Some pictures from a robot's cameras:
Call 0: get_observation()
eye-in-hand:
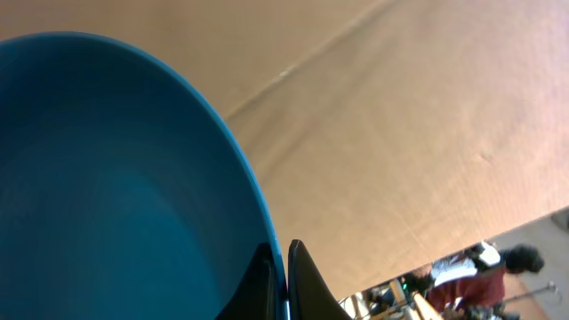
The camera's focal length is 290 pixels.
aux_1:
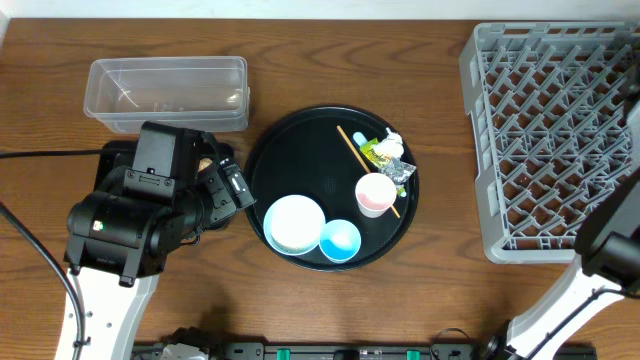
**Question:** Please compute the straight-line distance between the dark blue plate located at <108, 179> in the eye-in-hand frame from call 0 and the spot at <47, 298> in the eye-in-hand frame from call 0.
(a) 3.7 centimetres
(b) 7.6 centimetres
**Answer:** b

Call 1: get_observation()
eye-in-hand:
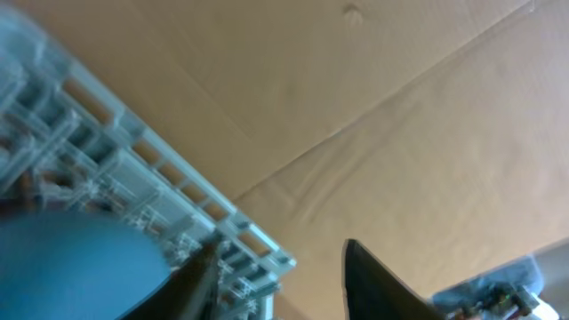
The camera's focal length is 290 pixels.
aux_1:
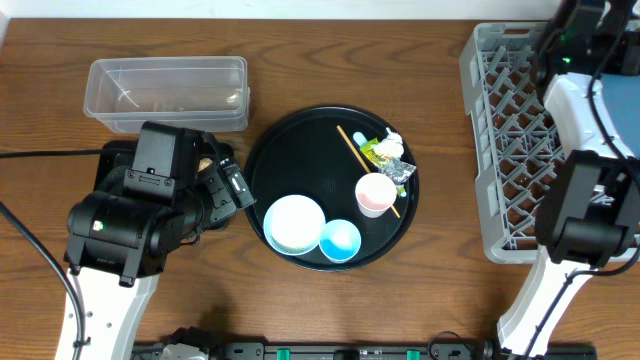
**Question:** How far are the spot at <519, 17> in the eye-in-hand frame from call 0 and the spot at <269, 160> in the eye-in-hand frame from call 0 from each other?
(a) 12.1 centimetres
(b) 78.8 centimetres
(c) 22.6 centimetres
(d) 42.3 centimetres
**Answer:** c

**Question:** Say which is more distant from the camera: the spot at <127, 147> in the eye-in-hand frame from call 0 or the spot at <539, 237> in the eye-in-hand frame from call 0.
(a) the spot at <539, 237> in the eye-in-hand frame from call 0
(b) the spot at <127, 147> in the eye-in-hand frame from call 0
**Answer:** a

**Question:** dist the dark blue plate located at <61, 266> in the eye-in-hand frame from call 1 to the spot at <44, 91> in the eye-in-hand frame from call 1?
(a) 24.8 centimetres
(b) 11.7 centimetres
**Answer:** a

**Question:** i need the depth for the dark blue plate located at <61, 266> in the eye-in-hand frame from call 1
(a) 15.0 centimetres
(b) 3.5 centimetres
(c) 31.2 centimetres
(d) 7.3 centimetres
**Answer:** a

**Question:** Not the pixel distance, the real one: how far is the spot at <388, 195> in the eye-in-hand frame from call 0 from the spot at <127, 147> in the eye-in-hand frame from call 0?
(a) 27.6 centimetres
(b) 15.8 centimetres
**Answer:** a

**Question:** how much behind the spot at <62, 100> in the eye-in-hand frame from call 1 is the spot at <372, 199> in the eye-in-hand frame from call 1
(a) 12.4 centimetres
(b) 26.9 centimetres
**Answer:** a

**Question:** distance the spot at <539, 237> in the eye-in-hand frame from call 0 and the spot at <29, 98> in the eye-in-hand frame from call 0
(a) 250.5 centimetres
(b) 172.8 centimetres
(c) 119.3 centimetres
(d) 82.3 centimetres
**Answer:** a

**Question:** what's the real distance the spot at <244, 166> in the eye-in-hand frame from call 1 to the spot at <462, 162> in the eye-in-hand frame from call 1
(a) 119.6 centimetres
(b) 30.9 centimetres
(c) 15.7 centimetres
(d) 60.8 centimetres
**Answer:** b

